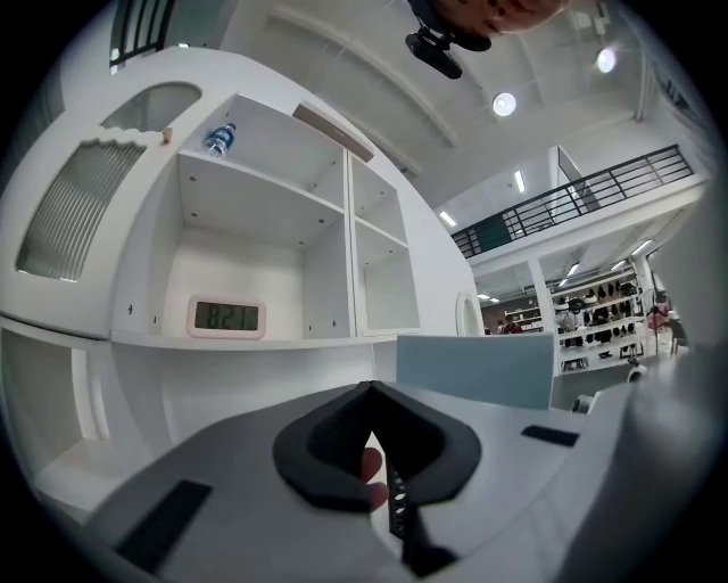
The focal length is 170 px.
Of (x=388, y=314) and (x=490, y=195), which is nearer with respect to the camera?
(x=388, y=314)

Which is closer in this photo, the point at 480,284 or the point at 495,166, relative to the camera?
the point at 495,166

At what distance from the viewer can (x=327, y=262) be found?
43.8cm

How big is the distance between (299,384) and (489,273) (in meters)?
4.292

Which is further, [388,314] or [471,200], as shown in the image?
[471,200]

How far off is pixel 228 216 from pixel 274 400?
0.516 meters

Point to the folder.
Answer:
[473,368]

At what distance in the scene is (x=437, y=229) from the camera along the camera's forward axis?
5.248 feet

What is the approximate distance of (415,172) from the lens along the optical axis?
14.613 ft

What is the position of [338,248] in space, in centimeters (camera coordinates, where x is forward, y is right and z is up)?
(40.6, -6.8, 10.8)

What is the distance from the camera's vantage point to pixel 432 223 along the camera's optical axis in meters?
1.553

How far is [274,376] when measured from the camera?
1.434 feet

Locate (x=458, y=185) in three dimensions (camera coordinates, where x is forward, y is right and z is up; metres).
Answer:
(4.064, 2.634, 3.084)

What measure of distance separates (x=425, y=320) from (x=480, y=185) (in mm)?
5221

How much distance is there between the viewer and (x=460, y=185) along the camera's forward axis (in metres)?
4.048

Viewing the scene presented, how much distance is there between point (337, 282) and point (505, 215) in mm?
4595

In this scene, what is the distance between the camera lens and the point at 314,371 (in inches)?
20.47

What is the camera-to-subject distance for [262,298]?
446 millimetres
